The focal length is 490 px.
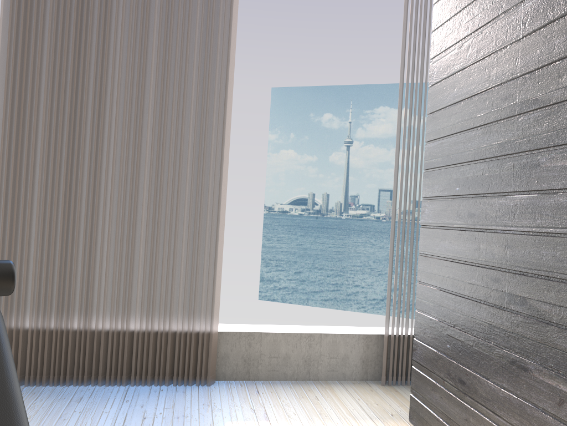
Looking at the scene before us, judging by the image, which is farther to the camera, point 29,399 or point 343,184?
point 343,184

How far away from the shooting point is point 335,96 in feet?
106

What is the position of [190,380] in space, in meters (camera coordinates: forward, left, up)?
(2.50, 0.47, -0.85)

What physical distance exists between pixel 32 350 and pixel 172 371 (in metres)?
0.68

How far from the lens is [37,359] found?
2389mm

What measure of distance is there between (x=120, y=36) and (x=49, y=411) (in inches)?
69.4

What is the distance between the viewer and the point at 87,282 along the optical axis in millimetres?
2414

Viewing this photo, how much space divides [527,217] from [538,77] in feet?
1.41

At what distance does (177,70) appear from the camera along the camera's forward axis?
98.0 inches

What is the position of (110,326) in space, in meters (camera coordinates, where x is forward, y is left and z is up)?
(2.43, 0.86, -0.56)

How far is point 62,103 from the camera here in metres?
2.39

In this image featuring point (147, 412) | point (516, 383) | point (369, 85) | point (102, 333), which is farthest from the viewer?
point (369, 85)

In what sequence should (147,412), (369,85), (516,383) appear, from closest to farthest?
(516,383)
(147,412)
(369,85)

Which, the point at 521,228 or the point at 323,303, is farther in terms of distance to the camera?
the point at 323,303

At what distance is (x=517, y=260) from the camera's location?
1.55 m

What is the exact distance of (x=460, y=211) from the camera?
75.1 inches

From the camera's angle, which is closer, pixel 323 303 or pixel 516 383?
pixel 516 383

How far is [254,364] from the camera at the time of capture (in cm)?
264

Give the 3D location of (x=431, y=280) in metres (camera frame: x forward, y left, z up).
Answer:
(2.10, -0.63, -0.29)

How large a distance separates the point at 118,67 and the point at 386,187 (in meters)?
29.7

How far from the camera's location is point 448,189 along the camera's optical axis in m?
2.00

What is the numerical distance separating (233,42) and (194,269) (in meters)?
1.19

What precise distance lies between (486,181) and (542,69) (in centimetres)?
42
